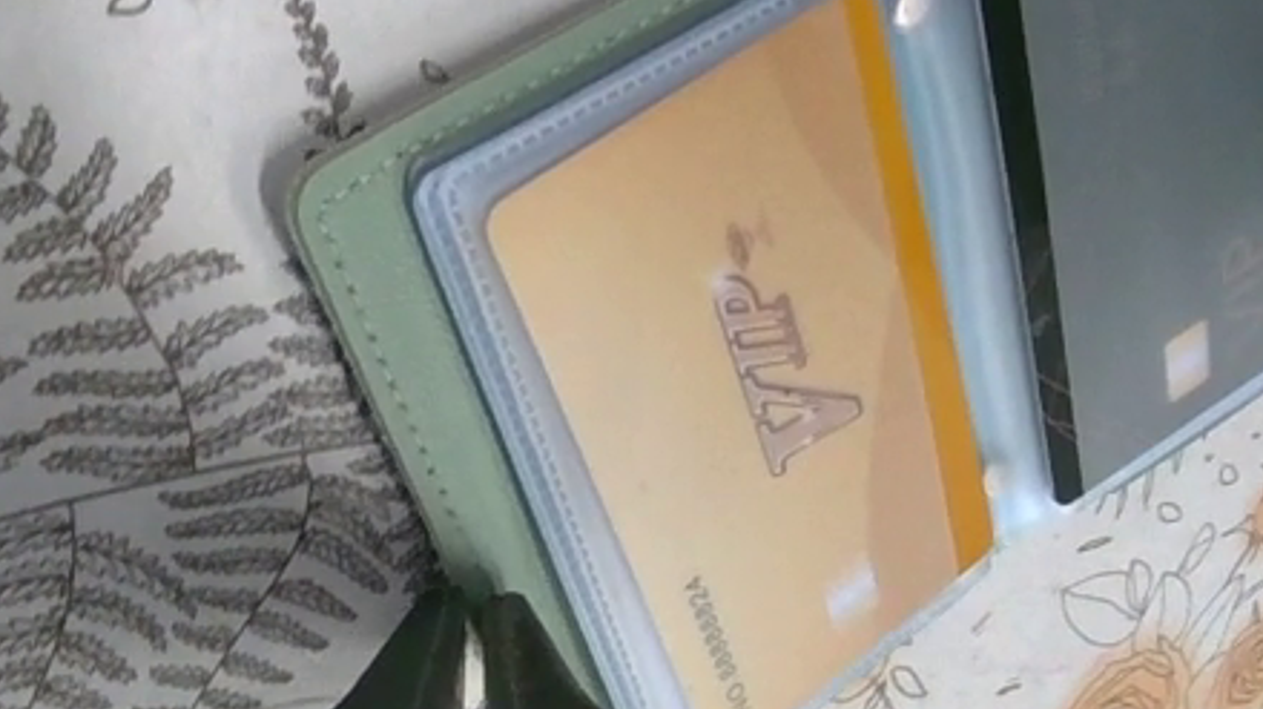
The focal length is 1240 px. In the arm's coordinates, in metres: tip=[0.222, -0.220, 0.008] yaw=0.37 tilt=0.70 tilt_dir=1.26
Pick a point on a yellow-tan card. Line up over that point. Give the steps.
Yellow-tan card: pixel (713, 248)
Going straight down, the gripper lands at: (473, 613)
Offset right in the picture ≈ 0.028 m
Offset up in the picture ≈ 0.043 m
Picture right, in the arm's axes = (cos(yaw), sin(yaw)) = (cos(0.37), sin(0.37)) = (0.932, 0.362)
Picture up, in the arm's axes = (-sin(yaw), cos(yaw)) = (-0.362, 0.932)
Move = offset right × picture right + offset up × picture up = 0.028 × (0.932, 0.362) + 0.043 × (-0.362, 0.932) = (0.011, 0.050) m
Target = tip + move = (0.222, -0.220) + (0.011, 0.050) = (0.233, -0.170) m
Distance to move = √(0.011² + 0.050²) = 0.051 m
Lined up to begin with (within 0.02 m)? 0.051 ≥ 0.02, so no
